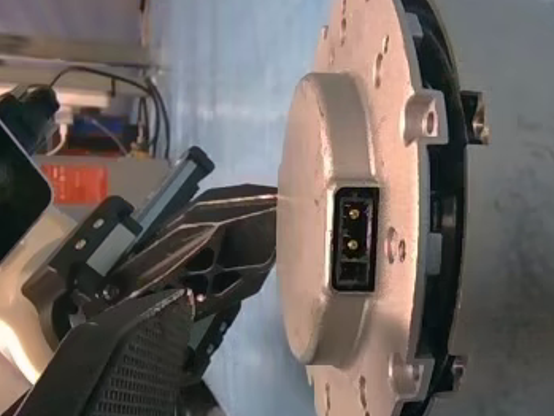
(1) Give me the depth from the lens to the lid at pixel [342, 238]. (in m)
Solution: Approximately 0.093 m.
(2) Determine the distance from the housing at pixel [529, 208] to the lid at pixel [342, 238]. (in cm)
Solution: It's about 2.7 cm.
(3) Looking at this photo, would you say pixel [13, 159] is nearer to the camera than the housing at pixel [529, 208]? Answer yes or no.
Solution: no
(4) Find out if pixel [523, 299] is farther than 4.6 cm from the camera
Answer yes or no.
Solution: yes
